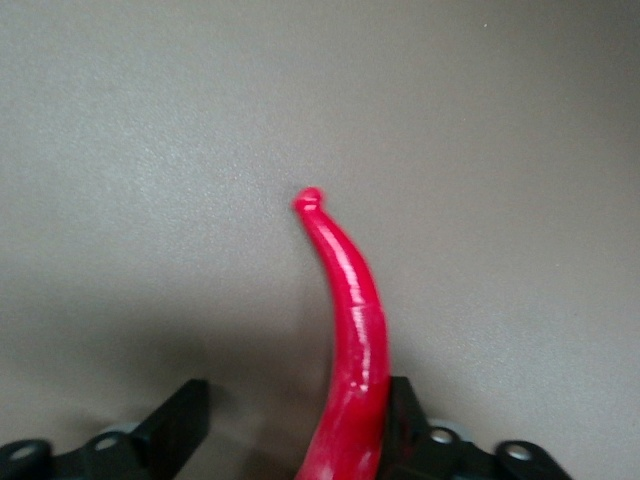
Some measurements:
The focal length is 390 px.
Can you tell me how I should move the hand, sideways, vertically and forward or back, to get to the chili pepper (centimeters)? Right by 1.8 cm, down by 0.9 cm and back by 2.9 cm
